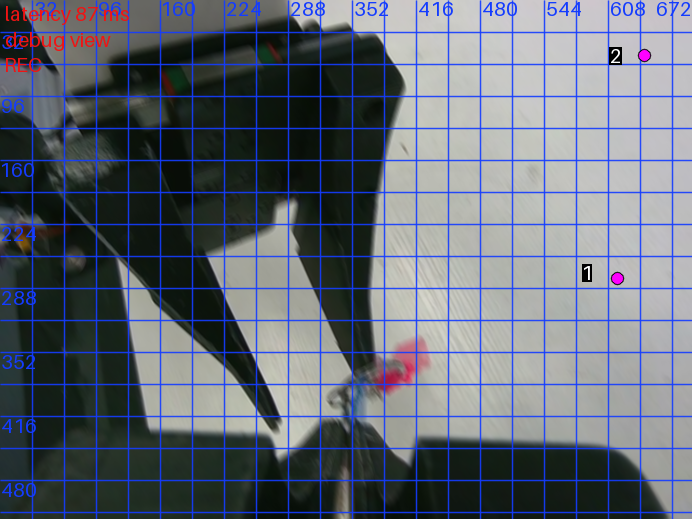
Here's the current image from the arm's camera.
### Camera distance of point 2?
293 mm

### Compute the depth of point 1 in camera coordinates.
255 mm

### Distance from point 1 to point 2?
164 mm

